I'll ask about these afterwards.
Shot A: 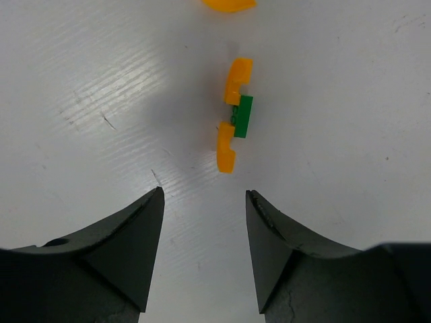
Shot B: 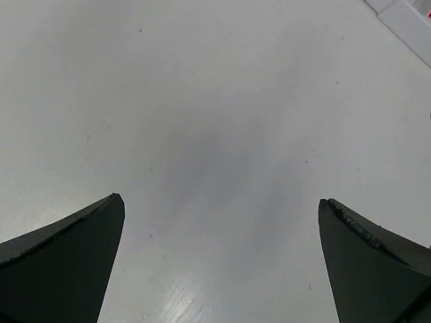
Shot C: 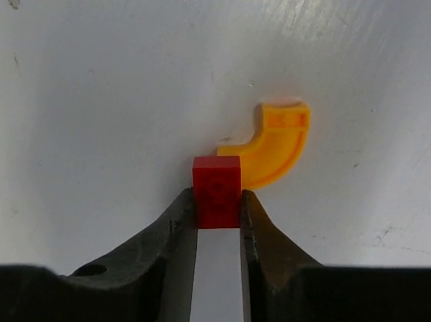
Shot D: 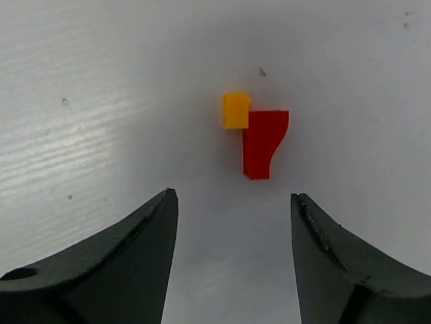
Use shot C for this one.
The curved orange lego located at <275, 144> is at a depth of 141 millimeters.
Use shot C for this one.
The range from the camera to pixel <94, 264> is 80 millimeters.
